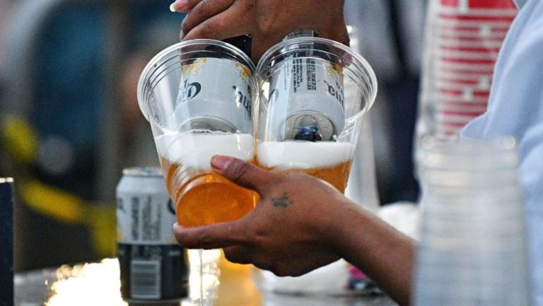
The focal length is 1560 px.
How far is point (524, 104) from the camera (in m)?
1.215
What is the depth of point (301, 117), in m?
1.224
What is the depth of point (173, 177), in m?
1.235
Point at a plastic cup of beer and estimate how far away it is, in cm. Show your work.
Position in the image: (200, 126)
Opposite edges: (193, 41), (210, 223)
Span in pixels = sqrt((210 - 193)^2 + (223 - 41)^2) = 183 px
Actual span: about 14.5 cm
Depth = focal length * actual span / span in pixels = 1560 * 14.5 / 183 = 123.6 cm
